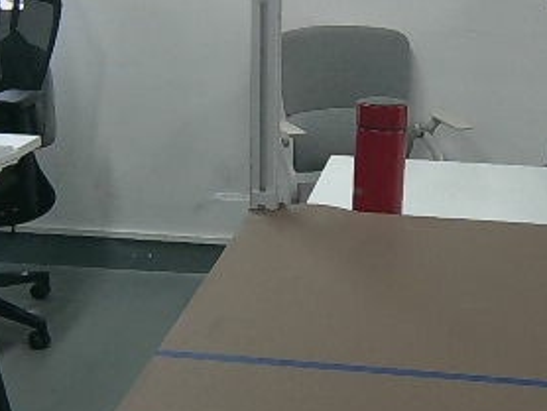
How far does the camera sit from the spot at pixel (252, 130)? Report lengths in inches. A rough figure will do.

42 inches

what depth is the spot at pixel (146, 380) at
Report lengths in inches. A rough figure will do.

27 inches

Identify whichever of the spot at pixel (461, 113) and the spot at pixel (386, 187) lies farther from the camera.

The spot at pixel (461, 113)

Checking: how far is the spot at pixel (376, 408) from my camera right now? Report lengths in inches. A rough figure will do.

26 inches

Estimate how far from the lens the spot at pixel (52, 335) is. Report lengths in inches. A rough figure will do.

106 inches

Less than 200 inches from the camera: is that where the spot at pixel (459, 118) is? Reply YES or NO.

YES

So how far is the spot at pixel (461, 113) from the spot at pixel (252, 130)? Report lengths in inches. A rough figure will do.

72 inches

